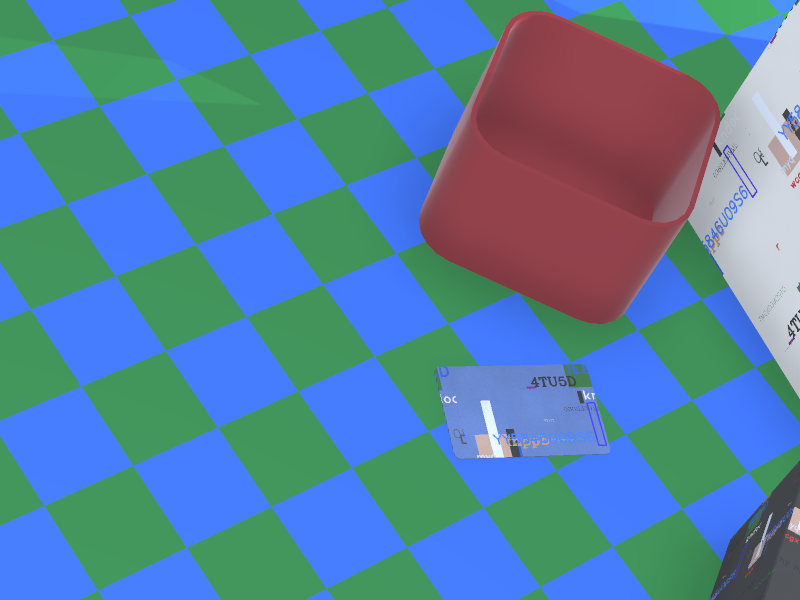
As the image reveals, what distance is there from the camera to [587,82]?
115.6 centimetres

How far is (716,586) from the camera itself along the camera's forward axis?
1.057 meters

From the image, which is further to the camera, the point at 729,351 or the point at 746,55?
the point at 746,55

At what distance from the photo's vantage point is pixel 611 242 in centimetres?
108.2

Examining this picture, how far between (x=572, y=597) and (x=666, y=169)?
0.266 meters

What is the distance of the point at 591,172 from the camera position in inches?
46.96

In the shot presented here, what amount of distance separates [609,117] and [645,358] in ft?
0.451

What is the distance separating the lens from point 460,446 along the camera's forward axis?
3.496ft

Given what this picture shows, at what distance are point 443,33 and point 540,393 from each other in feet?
0.795

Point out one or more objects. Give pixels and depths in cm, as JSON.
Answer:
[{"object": "card", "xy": [521, 411], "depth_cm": 108.9}]

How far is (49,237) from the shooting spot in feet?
3.495

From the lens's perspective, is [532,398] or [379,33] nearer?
[532,398]

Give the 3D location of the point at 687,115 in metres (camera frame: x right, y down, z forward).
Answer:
(0.155, -0.099, 1.147)

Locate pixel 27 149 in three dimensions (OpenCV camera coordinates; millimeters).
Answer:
(-191, -77, 1092)

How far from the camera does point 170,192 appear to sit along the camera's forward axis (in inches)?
43.43

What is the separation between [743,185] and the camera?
1.147 meters

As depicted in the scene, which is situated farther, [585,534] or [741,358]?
[741,358]

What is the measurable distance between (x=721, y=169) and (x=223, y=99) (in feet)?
0.896
